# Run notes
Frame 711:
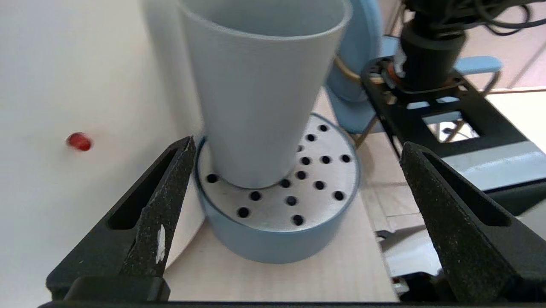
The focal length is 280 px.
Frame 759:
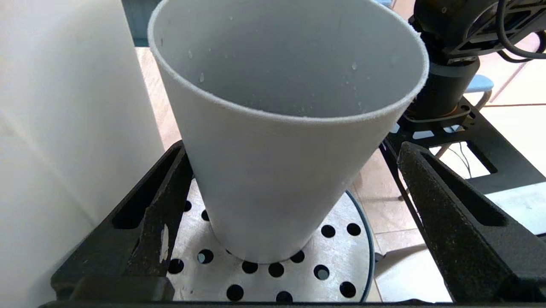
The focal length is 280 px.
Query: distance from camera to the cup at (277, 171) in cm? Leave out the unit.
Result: 7.5
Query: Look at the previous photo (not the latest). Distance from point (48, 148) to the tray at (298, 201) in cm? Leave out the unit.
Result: 14.3
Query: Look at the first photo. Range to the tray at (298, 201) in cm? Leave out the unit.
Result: 19.5
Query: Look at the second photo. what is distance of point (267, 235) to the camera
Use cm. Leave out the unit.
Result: 11.5
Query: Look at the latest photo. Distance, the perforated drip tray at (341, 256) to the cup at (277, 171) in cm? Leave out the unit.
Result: 10.9
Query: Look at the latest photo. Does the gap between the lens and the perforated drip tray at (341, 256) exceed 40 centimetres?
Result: No
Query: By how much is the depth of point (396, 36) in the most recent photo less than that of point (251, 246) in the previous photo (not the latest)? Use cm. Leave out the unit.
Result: 10.2
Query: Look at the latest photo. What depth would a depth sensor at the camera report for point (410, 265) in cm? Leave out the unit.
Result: 73.4
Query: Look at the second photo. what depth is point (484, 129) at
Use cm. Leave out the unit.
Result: 37.3
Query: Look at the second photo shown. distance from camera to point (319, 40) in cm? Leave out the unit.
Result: 11.2
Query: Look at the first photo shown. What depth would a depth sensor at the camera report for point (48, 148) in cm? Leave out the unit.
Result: 9.1
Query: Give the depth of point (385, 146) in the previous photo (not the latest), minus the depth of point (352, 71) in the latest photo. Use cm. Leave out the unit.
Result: 133.9
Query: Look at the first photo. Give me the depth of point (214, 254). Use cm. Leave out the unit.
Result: 21.0
